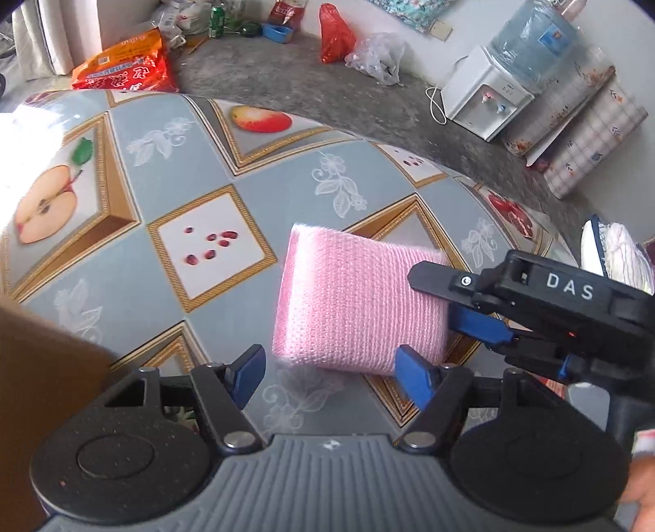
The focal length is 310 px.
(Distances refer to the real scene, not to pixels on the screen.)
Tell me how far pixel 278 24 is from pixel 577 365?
148.4 cm

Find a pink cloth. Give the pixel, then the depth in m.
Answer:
(356, 303), 0.152 m

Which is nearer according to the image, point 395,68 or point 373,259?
point 373,259

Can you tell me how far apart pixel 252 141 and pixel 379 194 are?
4.34 inches

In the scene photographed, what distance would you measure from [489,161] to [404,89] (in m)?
0.485

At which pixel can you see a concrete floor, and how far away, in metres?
(295, 86), 0.919 metres

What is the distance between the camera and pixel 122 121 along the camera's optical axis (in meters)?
0.188

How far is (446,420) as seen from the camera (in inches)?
2.60

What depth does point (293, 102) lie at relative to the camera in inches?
34.90

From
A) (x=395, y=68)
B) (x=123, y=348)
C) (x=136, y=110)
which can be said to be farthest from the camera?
(x=395, y=68)

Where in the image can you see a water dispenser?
(487,102)

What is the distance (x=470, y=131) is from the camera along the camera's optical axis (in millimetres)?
1168

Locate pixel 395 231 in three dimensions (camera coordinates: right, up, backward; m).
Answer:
(0.050, 0.037, -0.232)

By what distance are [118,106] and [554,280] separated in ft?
1.140

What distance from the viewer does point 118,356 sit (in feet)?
0.471

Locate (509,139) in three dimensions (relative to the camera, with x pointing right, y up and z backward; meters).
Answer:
(0.870, 0.675, -1.182)

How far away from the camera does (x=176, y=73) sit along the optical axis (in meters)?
0.797

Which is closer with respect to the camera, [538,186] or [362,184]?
[362,184]

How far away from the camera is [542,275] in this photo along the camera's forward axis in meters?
0.128

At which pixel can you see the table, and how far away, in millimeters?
(172, 164), 192 millimeters

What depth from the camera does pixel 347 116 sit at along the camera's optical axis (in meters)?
0.939
